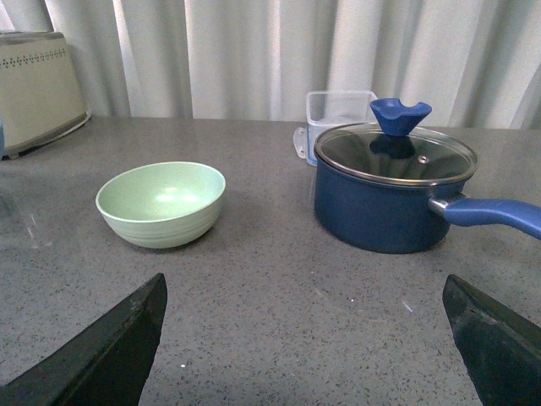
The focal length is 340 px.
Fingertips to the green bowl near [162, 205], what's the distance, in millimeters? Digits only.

350

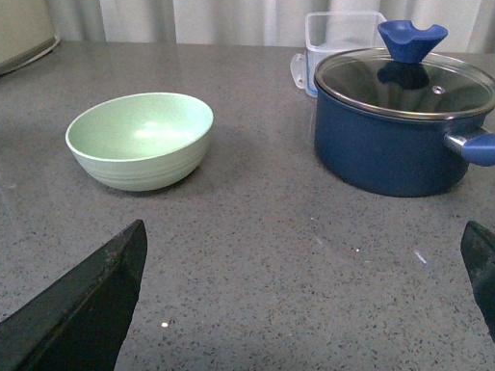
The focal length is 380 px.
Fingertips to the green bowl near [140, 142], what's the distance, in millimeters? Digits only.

351

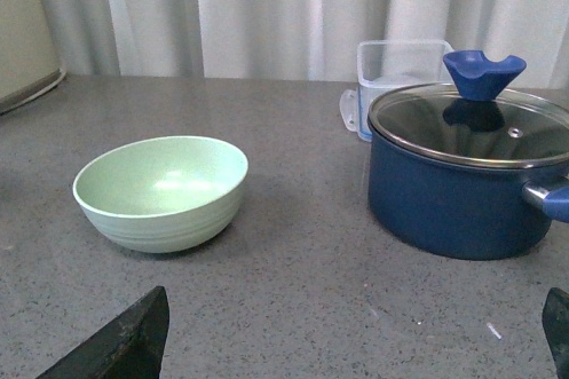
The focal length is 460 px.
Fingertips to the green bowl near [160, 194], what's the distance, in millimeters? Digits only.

350

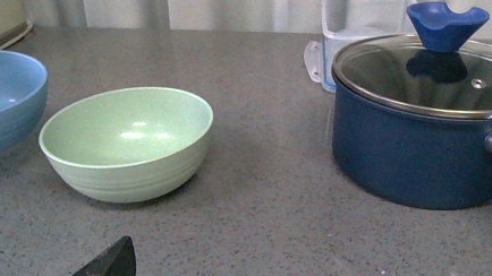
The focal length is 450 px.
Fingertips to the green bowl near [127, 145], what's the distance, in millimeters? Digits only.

350

